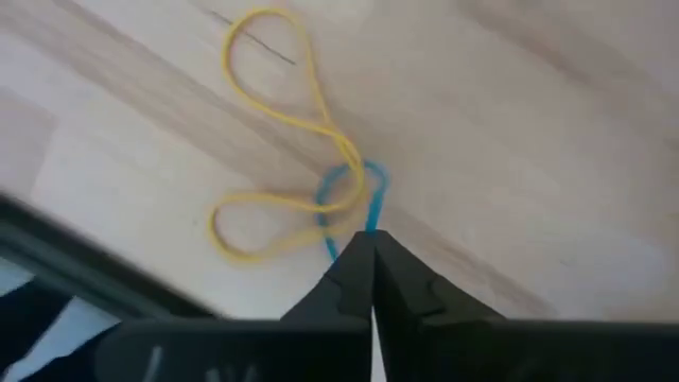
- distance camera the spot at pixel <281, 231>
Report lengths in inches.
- 6.2 inches
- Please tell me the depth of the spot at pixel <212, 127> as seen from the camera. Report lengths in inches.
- 5.8 inches
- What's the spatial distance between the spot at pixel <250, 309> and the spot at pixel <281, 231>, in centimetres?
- 4.5 centimetres
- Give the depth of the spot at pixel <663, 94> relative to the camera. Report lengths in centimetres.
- 13.6 centimetres
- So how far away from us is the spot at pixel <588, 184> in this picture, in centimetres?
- 14.7 centimetres
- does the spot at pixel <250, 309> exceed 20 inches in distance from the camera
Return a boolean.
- false
